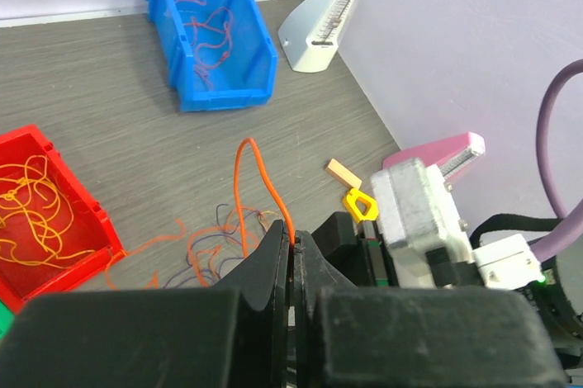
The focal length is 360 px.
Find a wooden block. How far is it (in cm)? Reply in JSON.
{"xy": [336, 169], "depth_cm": 67.8}
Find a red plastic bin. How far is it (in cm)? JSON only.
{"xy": [13, 289], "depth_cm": 38.4}
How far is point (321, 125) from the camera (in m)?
0.719
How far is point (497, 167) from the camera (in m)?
0.714
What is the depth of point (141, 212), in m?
0.499
